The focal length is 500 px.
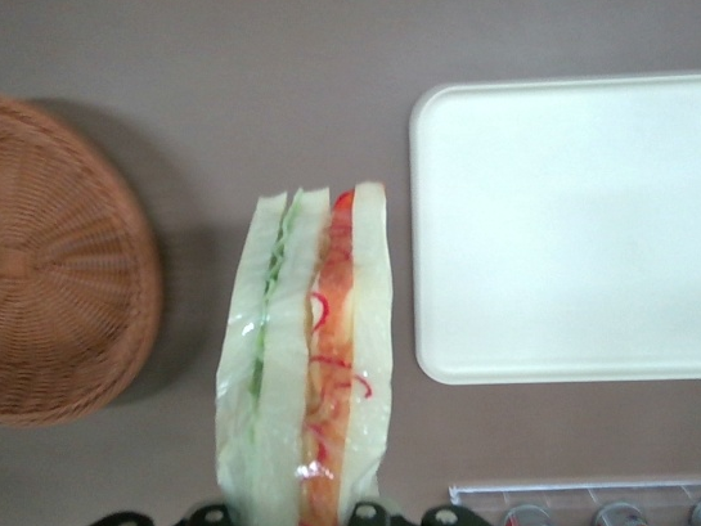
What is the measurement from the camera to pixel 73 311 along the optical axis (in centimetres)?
47.7

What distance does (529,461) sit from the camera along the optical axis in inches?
19.23

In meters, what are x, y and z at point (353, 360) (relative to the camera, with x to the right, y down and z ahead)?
(0.001, 0.028, 0.142)

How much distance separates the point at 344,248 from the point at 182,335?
0.364 metres

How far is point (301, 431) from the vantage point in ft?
0.428

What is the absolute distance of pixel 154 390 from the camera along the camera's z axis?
0.505 metres

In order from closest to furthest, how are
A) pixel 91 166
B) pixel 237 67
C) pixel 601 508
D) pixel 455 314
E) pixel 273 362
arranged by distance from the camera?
pixel 273 362
pixel 91 166
pixel 237 67
pixel 455 314
pixel 601 508

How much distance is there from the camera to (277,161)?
443 millimetres

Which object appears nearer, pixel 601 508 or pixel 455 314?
pixel 455 314

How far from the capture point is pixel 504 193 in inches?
16.87

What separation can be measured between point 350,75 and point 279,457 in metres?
0.360

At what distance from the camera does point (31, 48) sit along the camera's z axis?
0.439m

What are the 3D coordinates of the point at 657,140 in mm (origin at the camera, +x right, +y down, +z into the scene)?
(257, -102, 408)

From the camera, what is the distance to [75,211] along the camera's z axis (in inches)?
17.85

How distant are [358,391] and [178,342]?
1.291 feet

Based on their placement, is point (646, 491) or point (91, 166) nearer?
point (91, 166)

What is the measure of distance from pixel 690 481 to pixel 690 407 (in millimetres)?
84
